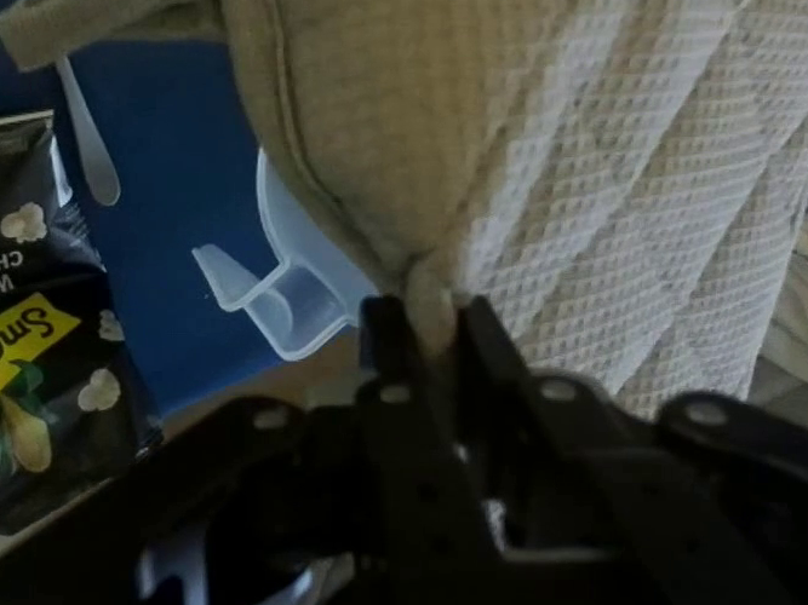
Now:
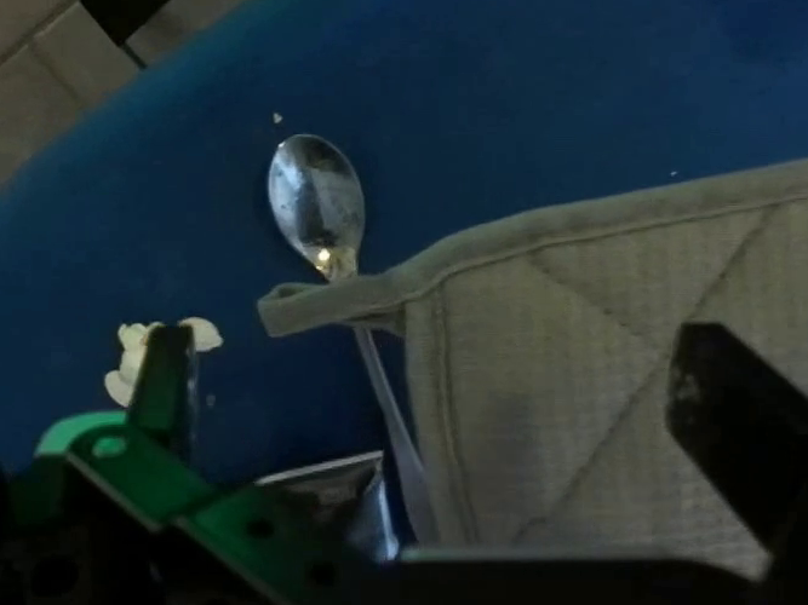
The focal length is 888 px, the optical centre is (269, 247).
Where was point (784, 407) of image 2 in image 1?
on the gripper
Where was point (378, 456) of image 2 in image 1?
[49, 115]
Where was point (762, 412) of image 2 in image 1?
on the gripper
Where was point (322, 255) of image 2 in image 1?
out of view
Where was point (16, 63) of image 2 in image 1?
out of view
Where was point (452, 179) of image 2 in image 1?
out of view
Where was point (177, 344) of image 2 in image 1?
on the gripper
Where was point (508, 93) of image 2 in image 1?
out of view
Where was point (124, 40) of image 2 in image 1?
out of view
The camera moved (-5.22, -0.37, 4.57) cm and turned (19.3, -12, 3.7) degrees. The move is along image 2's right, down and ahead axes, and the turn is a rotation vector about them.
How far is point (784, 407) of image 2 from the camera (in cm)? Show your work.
In image 1: it moves with the camera, so can't triangulate
Estimated depth ≈ 12.7 cm
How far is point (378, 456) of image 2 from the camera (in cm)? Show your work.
In image 1: (49, 115)
Lens distortion: small
With the camera's turn undone = (49, 115) rotated by (-19.3, 12, -3.7) degrees = (242, 426)
Parallax in x = 242 − 378 = -136 px
Pixels from centre = 242 − 269 = -27 px
Depth = (focal length × move right − pixels from centre × move ahead) ÷ parallax = (888 × (-5.22) − (-27) × 4.57) ÷ (-136) = (-4635.36 − (-123.39)) ÷ (-136) = -4511.97 ÷ (-136) = 33.2 cm
